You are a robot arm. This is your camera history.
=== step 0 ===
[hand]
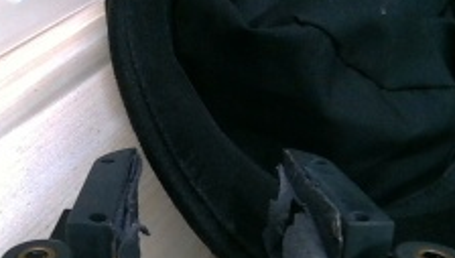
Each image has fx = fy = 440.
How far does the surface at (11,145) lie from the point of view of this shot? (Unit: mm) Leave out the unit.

160

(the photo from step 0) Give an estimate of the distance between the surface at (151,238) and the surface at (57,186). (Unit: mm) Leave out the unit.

40

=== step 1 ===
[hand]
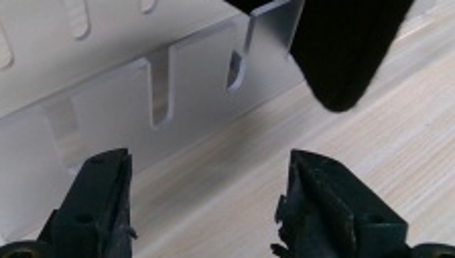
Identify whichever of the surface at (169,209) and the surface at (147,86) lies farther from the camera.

surface at (169,209)

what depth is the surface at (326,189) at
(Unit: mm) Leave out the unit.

91

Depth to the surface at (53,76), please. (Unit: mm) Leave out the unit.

204

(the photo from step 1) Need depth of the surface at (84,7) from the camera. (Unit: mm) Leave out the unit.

196

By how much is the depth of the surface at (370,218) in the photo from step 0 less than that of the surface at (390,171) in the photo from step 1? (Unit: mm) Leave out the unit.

141

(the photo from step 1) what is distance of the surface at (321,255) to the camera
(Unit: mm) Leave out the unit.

83

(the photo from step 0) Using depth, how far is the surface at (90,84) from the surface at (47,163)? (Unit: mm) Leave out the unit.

45

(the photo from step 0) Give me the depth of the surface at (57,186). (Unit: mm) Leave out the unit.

157

